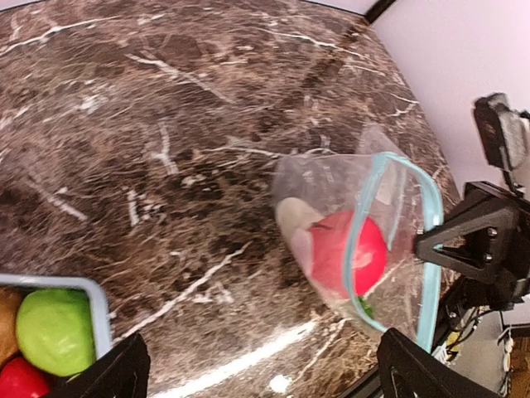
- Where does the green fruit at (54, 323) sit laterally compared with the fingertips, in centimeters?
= 15.5 to the left
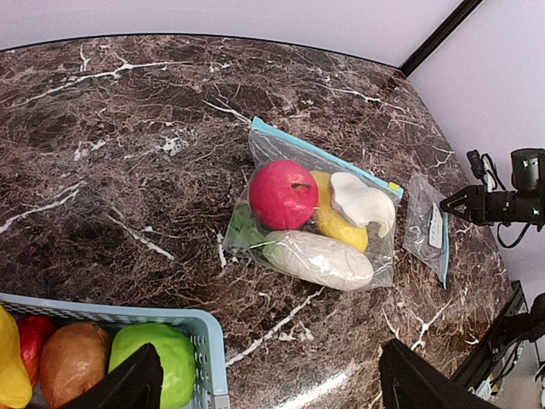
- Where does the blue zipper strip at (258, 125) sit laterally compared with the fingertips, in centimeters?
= 1.3 to the left
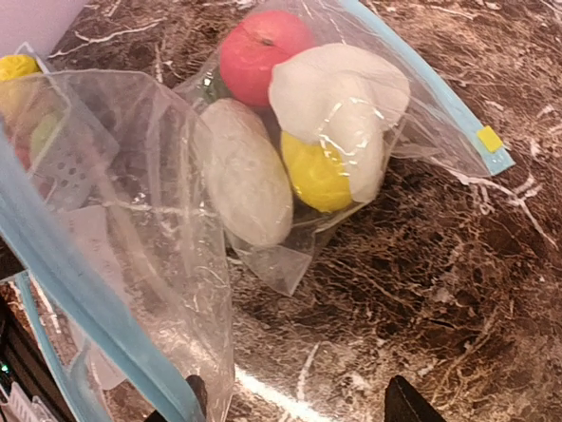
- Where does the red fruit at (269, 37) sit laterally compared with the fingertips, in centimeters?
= 1.9 to the left
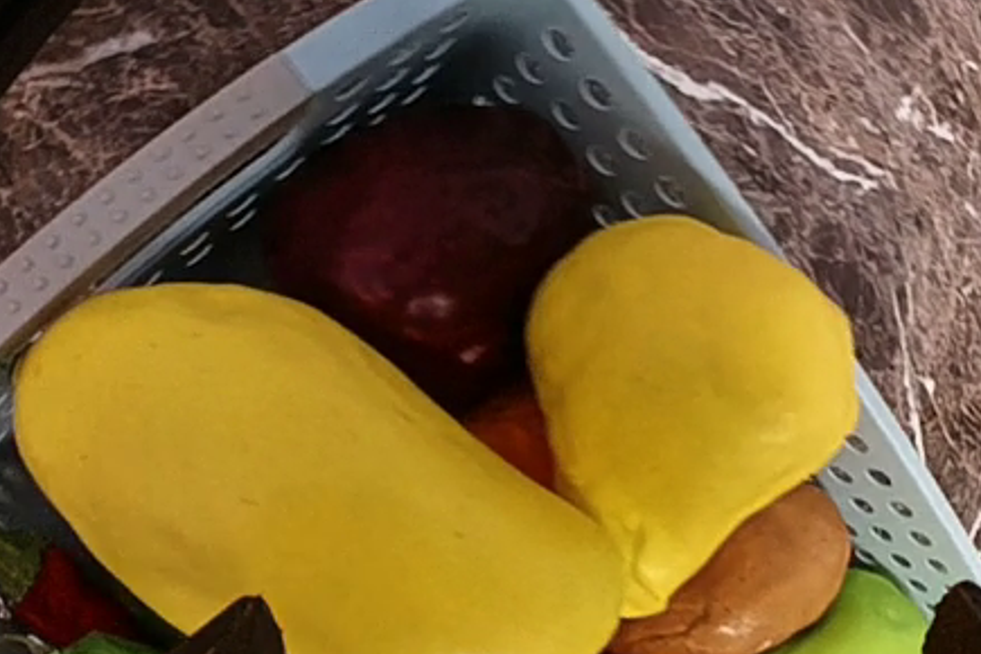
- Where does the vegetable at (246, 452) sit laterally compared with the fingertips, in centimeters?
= 5.5 to the left
